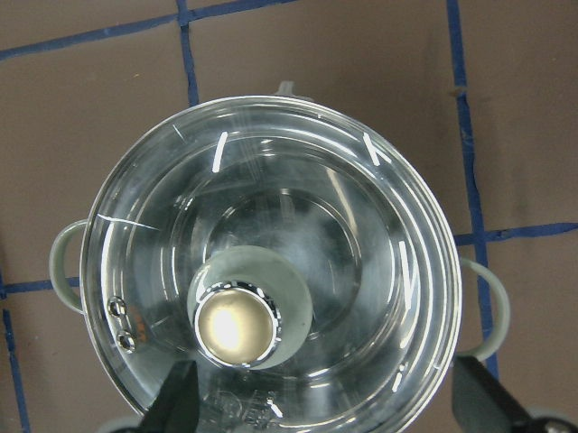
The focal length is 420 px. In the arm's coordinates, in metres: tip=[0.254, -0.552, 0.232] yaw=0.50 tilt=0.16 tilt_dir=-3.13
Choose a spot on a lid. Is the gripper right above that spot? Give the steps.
Lid: at (377, 345)
Spot straight below the gripper: (339, 283)
Gap right in the picture ≈ 0.029 m
Gap up in the picture ≈ -0.040 m
Picture right, in the arm's axes = (cos(yaw), sin(yaw)) = (cos(0.50), sin(0.50)) = (0.878, 0.479)
Picture up, in the arm's axes = (-sin(yaw), cos(yaw)) = (-0.479, 0.878)
Move = gap right * picture right + gap up * picture up = 0.029 * (0.878, 0.479) + (-0.040) * (-0.479, 0.878) = (0.045, -0.021) m
Goal = tip + move = (0.254, -0.552) + (0.045, -0.021) = (0.299, -0.573) m
Distance to move = sqrt(0.045^2 + (-0.021)^2) = 0.050 m
Lined up (within 0.02 m)? 0.050 >= 0.02, so no
